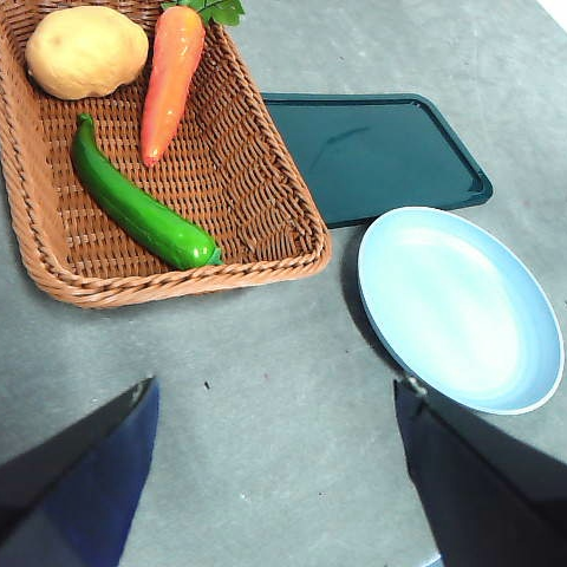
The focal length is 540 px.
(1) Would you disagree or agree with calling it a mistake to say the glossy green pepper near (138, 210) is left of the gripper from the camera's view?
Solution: disagree
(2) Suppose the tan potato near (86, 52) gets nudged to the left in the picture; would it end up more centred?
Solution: no
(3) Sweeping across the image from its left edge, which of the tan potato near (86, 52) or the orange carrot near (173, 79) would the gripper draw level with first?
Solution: the tan potato
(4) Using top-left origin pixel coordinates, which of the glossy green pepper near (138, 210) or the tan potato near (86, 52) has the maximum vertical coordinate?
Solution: the glossy green pepper
